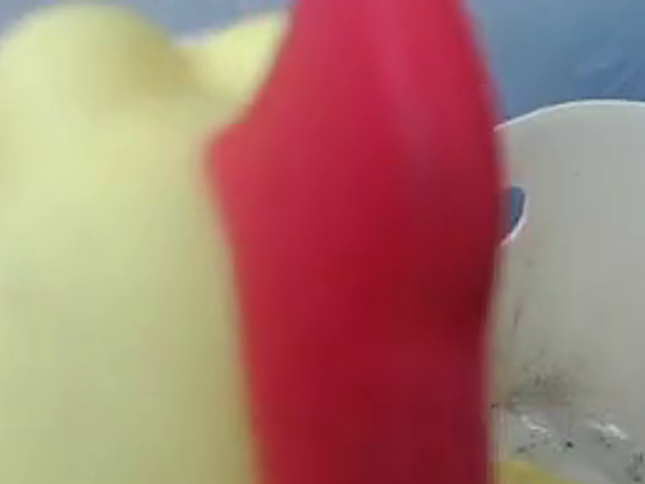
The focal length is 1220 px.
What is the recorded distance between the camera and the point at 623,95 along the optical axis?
0.652 meters

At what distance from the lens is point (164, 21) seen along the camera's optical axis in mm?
442

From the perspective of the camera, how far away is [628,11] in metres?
0.605

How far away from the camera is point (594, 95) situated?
637mm

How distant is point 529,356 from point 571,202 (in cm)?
6.8

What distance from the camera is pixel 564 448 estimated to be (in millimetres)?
478

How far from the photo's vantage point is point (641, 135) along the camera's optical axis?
0.406 meters

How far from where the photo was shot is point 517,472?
0.378 m

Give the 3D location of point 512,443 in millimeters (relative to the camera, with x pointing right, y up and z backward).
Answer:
(71, -74, -477)

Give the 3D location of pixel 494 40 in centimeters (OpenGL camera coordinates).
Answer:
(8.0, 9.3, -56.0)

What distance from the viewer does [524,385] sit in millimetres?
472

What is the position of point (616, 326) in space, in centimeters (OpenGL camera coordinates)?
(10.6, -2.9, -45.4)

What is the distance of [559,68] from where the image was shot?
604mm
